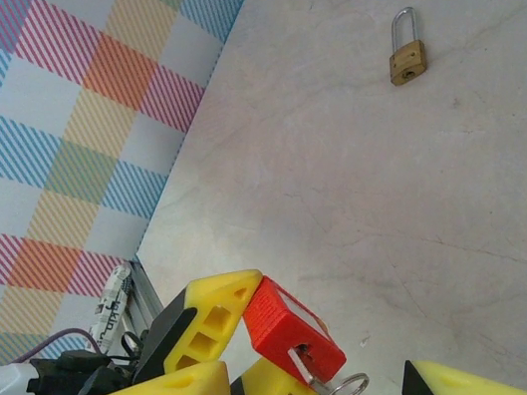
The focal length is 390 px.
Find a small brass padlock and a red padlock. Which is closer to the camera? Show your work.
Small brass padlock: pixel (408, 62), depth ≈ 31.3 cm
Red padlock: pixel (280, 324), depth ≈ 15.3 cm
Compare the depths: 15.3 < 31.3
Closer: red padlock
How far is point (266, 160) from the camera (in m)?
0.46
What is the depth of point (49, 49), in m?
0.56
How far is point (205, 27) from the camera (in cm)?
66.8
